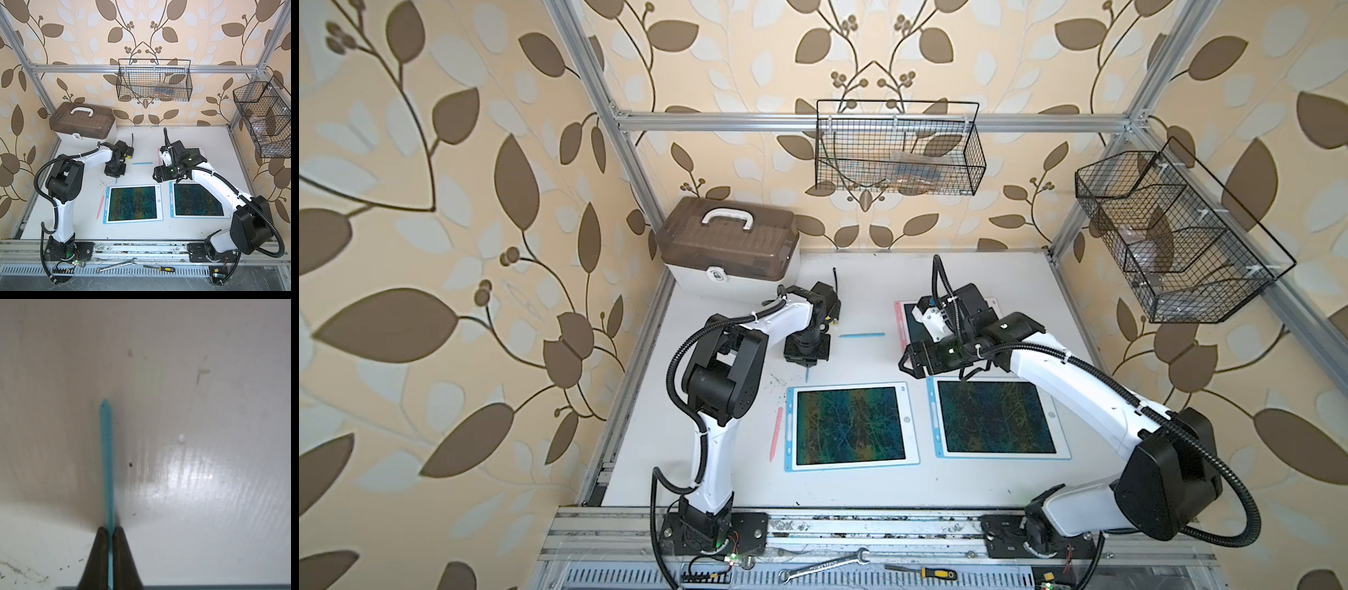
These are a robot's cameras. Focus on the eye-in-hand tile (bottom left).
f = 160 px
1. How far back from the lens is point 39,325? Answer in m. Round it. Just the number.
0.05
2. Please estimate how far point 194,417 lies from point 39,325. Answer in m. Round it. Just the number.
0.07
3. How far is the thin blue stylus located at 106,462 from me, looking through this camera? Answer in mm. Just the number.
78
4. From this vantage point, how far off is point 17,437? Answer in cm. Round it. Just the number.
7
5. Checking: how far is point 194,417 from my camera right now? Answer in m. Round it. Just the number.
0.08
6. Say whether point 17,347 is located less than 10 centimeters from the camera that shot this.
yes
